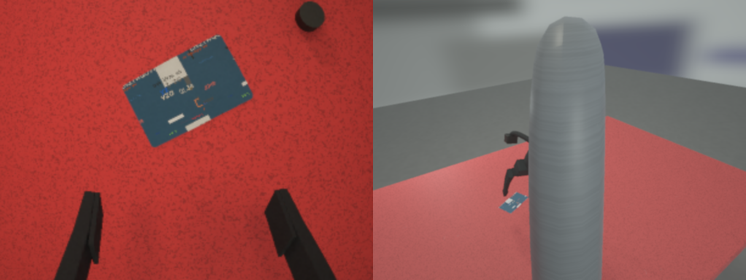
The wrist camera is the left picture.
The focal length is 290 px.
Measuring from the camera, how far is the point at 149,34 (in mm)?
212

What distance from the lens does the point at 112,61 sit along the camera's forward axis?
0.217 meters

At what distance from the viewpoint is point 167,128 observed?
0.218m

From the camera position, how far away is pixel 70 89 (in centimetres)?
22.2

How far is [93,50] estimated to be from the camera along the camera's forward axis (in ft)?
0.713

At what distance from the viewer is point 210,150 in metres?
0.217

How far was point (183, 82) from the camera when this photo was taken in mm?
213

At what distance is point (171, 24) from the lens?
0.210m

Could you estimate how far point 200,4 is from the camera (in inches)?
8.12
